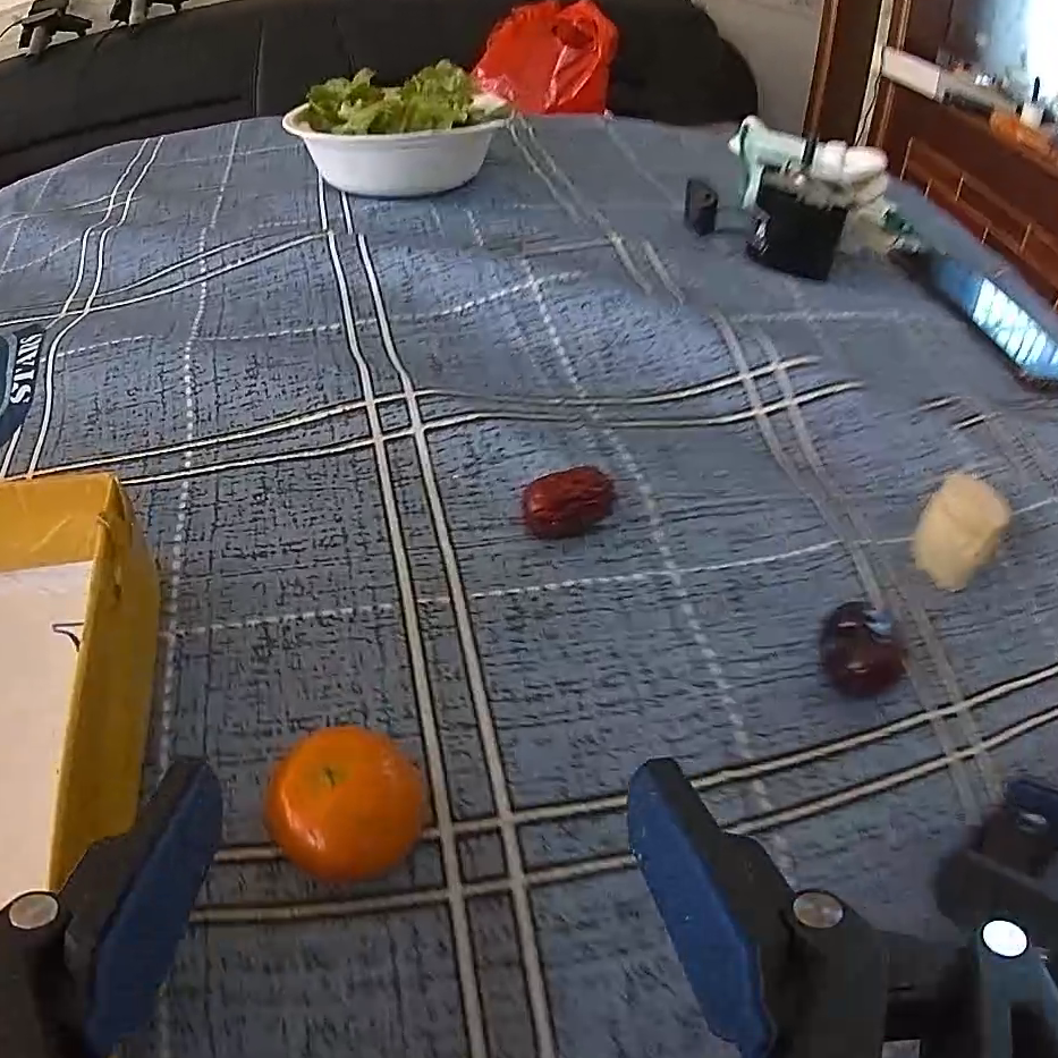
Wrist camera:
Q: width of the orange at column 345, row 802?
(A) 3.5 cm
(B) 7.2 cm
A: A
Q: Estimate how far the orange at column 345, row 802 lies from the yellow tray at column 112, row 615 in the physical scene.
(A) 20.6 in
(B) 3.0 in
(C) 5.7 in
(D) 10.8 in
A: B
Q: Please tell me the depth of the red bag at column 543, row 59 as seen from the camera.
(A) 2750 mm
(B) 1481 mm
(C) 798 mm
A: C
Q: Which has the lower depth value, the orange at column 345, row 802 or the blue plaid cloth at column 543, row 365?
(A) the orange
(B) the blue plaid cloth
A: A
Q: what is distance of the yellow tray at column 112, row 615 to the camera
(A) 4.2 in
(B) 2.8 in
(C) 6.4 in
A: C
